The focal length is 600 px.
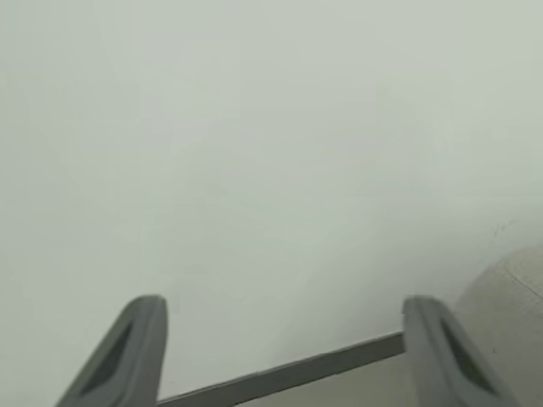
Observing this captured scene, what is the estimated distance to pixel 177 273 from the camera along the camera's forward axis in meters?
0.723

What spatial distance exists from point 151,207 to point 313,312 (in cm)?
31.7

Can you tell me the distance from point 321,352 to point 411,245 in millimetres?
219

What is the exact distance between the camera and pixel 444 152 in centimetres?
84.7

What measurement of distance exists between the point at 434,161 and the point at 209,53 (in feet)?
1.238

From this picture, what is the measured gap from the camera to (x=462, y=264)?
3.215 feet

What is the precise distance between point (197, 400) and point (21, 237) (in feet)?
1.156

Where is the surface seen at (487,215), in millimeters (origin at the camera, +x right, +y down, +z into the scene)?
(354, 21, 955)

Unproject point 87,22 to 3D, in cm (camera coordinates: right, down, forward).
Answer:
(-16.8, -16.5, 57.0)

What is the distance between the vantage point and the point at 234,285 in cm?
77.0

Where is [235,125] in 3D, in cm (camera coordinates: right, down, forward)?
(-4.0, -8.6, 68.1)

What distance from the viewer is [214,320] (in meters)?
0.782

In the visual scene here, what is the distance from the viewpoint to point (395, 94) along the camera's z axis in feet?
2.510

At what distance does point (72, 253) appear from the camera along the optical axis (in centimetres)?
64.9

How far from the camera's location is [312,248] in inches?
31.82

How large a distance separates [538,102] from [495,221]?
7.93 inches

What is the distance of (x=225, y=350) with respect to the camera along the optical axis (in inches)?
31.90
